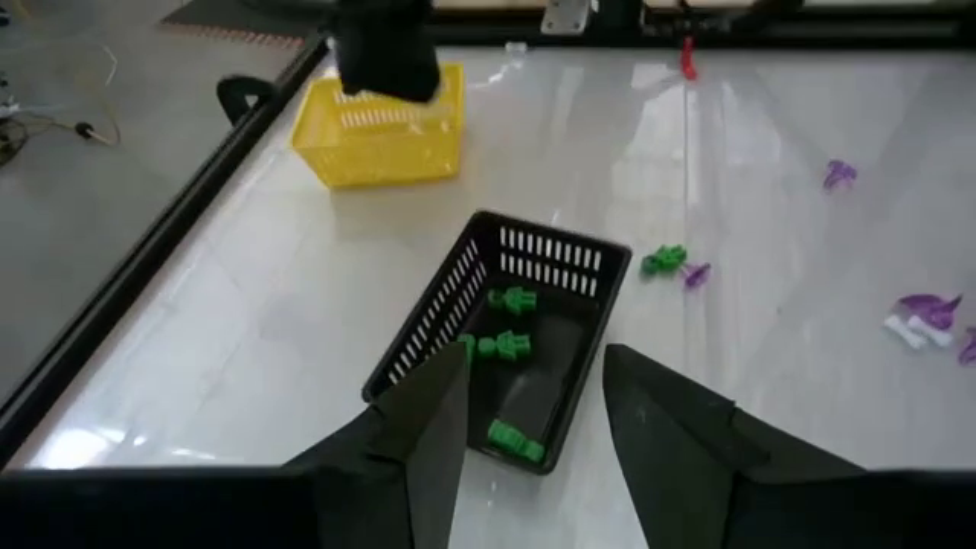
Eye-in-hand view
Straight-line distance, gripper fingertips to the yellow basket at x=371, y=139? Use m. Around 0.353 meters to the yellow basket at x=371, y=139.
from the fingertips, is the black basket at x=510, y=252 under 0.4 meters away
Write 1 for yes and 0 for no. 1
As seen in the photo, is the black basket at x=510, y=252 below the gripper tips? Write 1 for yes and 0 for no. 0.
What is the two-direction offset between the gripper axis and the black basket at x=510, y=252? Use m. The gripper should go 0.002 meters to the right and 0.049 meters down.
